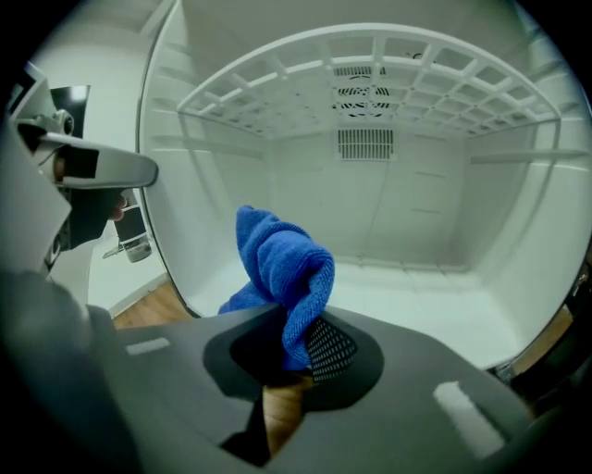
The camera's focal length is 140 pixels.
Q1. How far back from the white fridge floor at (416, 302) is the surface at (400, 288) along the optical axis?
A1. Seen from the camera, the surface at (400, 288) lies further off than the white fridge floor at (416, 302) by about 0.9 in.

Q2. Measured from the camera, is the surface at (385, 249) farther than the cloth at (282, 263)?
A2. yep

Q3. What distance is the surface at (351, 301) from the camera at?
A3. Seen from the camera, the surface at (351, 301) lies at a depth of 5.5 in.

Q4. Work out how far the surface at (228, 218) is from the camera's viewpoint.
A4. The range from the camera to the surface at (228, 218) is 6.9 in.

Q5. I'd like the distance from the camera to the surface at (273, 132).
A5. The depth of the surface at (273, 132) is 8.3 in.

Q6. Measure how far the cloth at (282, 263) and the surface at (385, 212) are from each other.
A6. The distance of the cloth at (282, 263) from the surface at (385, 212) is about 8.3 in.

